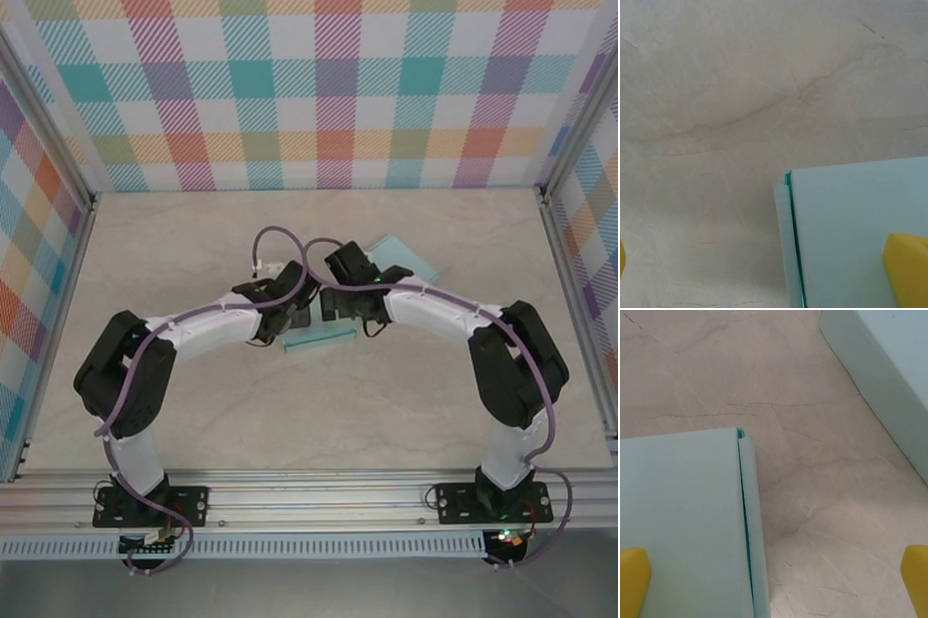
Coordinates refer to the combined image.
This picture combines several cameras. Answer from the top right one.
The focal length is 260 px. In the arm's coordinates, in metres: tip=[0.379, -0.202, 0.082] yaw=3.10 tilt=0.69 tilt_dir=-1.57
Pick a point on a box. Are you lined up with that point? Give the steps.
Box: pixel (874, 229)
Going straight down, the gripper lands at: (756, 233)
Error right in the picture ≈ 0.046 m
Error up in the picture ≈ 0.006 m
Picture right, in the arm's axes = (cos(yaw), sin(yaw)) = (cos(3.10), sin(3.10)) = (-0.999, 0.042)
Picture up, in the arm's axes = (-sin(yaw), cos(yaw)) = (-0.042, -0.999)
Move = error right × picture right + error up × picture up = 0.046 × (-0.999, 0.042) + 0.006 × (-0.042, -0.999) = (-0.046, -0.004) m
Target = tip + move = (0.379, -0.202) + (-0.046, -0.004) = (0.333, -0.206) m
Distance to move = √((-0.046)² + (-0.004)²) = 0.046 m
Lined up (within 0.02 m)? 0.046 ≥ 0.02, so no
